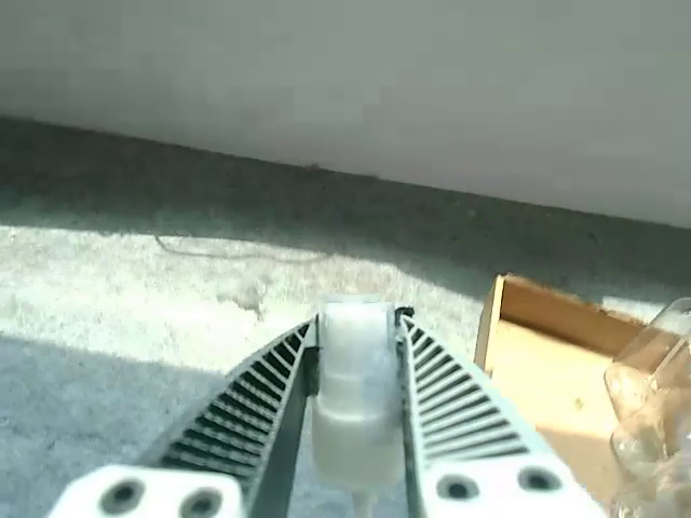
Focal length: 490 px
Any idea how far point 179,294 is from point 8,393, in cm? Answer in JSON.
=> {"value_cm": 12.6}
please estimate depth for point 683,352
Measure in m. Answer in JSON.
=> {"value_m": 0.325}
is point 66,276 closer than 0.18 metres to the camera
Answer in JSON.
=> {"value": false}
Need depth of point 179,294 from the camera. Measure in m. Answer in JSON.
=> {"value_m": 0.382}
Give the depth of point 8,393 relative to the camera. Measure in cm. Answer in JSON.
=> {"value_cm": 31.6}
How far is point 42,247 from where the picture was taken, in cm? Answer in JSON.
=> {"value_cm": 39.5}
